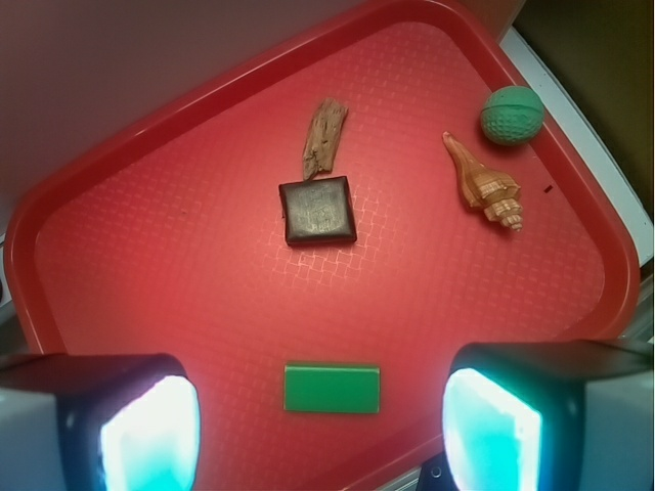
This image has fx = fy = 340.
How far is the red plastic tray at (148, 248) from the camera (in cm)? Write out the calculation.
True size ≈ 30.6 cm
Edges: (200, 88), (434, 452)
Size in pixels = √((434 - 200)² + (452 - 88)²) = 433 px
Depth = focal length × true size / size in pixels = 340 × 30.6 / 433 = 24.0 cm
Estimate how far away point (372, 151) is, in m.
0.252
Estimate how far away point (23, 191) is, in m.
0.250
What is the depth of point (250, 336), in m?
0.238
